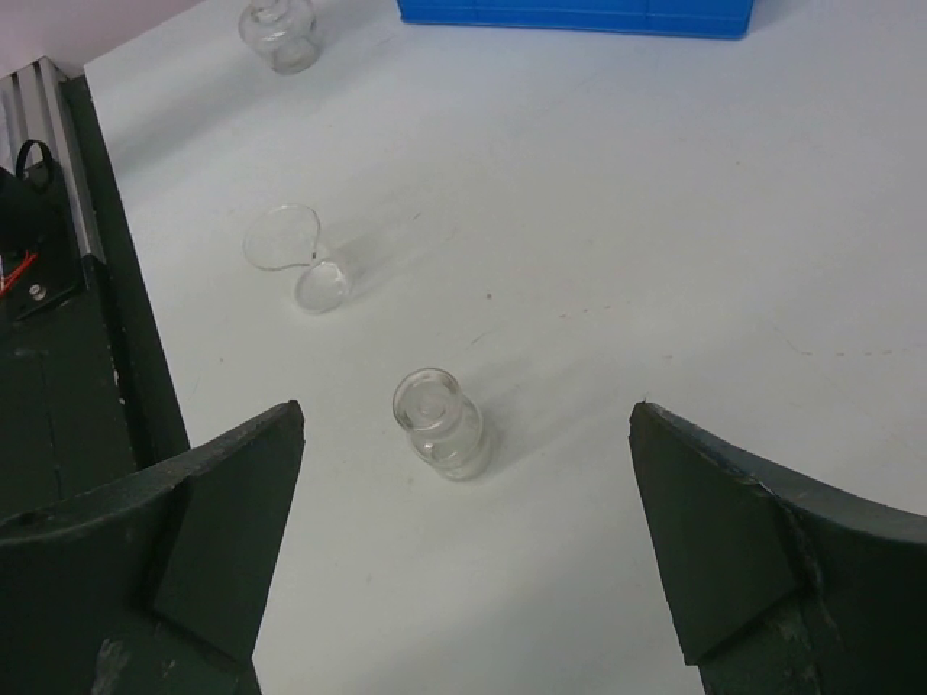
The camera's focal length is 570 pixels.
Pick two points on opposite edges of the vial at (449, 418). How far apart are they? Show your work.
Actual size ≈ 4.3 cm
Edge pixels: (412, 448), (471, 402)
Size in pixels = √((471 - 412)² + (448 - 402)²) = 75 px
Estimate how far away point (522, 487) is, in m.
0.357
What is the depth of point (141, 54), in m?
0.670
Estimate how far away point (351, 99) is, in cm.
55.5
